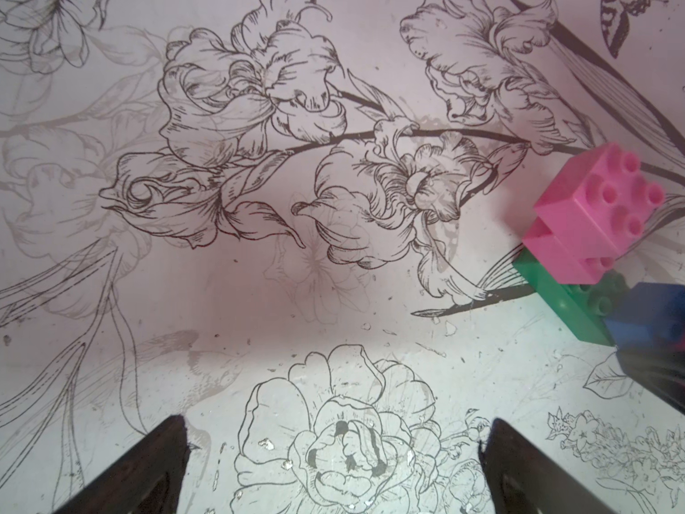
Operator: Which of the pink brick at pixel column 598, row 203 or the lego at pixel column 655, row 313 is nearest the gripper's fingertips? Answer in JSON.
Robot: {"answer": "pink brick"}
Operator: Identify whether the green brick at pixel column 580, row 304 is left or right of the gripper in the image. Answer in JSON.
Robot: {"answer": "right"}
Operator: How far past the fingertips, in the pointing direction, is the green brick at pixel column 580, row 304 in centimeters? Answer in JSON.
Robot: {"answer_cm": 7.0}
